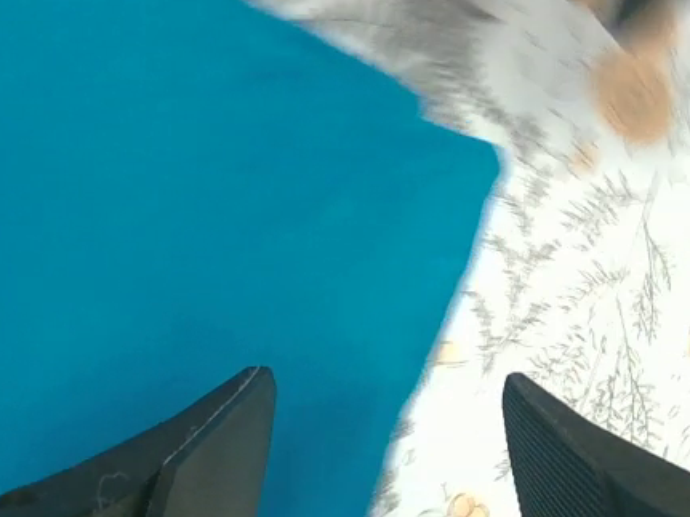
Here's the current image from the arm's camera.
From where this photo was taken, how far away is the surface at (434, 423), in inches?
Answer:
9.0 in
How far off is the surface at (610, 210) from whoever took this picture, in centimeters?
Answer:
26.5 cm
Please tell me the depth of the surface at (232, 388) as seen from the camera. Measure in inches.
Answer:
5.0 in
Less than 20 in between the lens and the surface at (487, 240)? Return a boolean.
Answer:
true
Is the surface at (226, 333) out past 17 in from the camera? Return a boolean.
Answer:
false
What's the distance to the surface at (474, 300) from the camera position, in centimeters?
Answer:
24.1 cm
